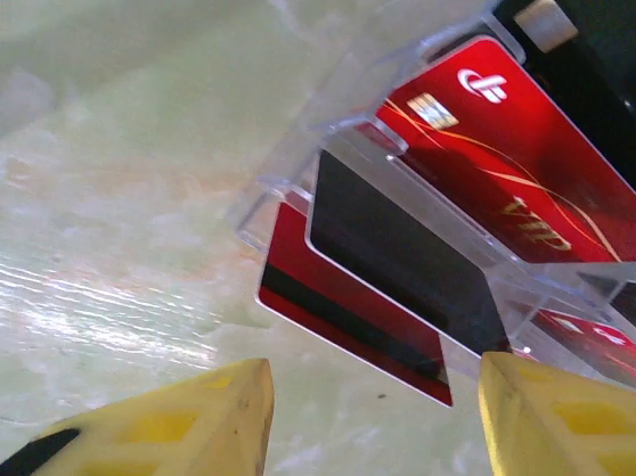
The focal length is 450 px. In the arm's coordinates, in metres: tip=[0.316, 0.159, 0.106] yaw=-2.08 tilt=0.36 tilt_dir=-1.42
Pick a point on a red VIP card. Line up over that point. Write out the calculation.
Red VIP card: at (304, 288)
Going straight down, the gripper lands at: (320, 273)
Offset right in the picture: about -0.007 m
Offset up in the picture: about -0.003 m
Picture right, in the arm's axes = (cos(yaw), sin(yaw)) = (cos(-2.08), sin(-2.08)) = (-0.487, -0.873)
Picture up, in the arm's axes = (-sin(yaw), cos(yaw)) = (0.873, -0.487)
Move = offset right * picture right + offset up * picture up = -0.007 * (-0.487, -0.873) + (-0.003) * (0.873, -0.487) = (0.001, 0.008) m
Goal = tip + move = (0.316, 0.159) + (0.001, 0.008) = (0.317, 0.167) m
Length of the move = sqrt(0.001^2 + 0.008^2) = 0.008 m
Lined up before moving (within 0.02 m)? 0.008 < 0.02, so yes
